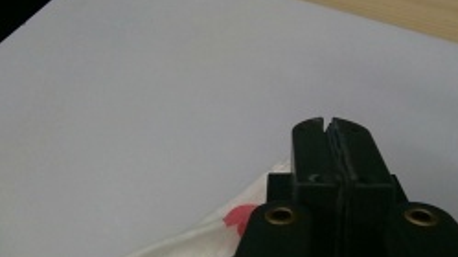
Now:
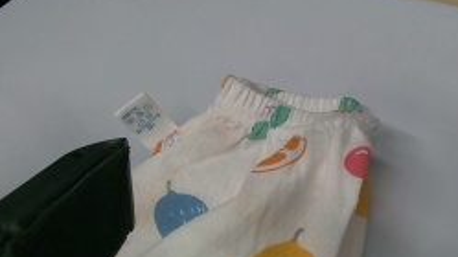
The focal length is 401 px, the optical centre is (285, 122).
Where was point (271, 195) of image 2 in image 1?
out of view
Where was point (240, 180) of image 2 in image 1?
out of view
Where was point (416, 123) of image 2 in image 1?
out of view
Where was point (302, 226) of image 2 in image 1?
out of view
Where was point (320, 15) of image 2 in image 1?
out of view
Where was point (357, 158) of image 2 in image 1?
out of view
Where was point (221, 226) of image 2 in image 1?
out of view
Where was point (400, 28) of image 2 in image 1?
out of view
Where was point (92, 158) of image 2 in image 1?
on the gripper
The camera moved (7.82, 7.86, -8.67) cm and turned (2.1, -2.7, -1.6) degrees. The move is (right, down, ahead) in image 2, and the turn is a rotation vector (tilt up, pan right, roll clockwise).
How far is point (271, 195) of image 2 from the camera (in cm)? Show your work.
Same point in image 1: out of view, so can't triangulate
Depth by eye ≈ 16.4 cm
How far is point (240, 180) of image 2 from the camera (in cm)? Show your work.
Same point in image 1: out of view, so can't triangulate
Depth by eye ≈ 19.6 cm
